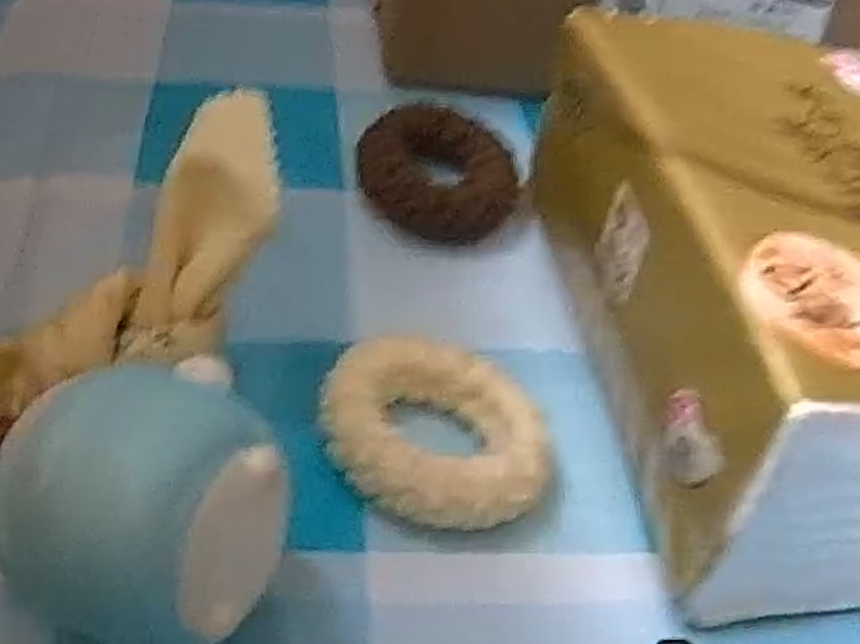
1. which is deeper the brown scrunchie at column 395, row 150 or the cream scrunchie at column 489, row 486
the brown scrunchie
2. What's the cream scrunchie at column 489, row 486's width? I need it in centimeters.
4.7 centimeters
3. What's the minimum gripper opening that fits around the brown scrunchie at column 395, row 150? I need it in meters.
0.043 meters
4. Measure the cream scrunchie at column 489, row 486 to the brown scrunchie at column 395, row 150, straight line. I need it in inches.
4.2 inches
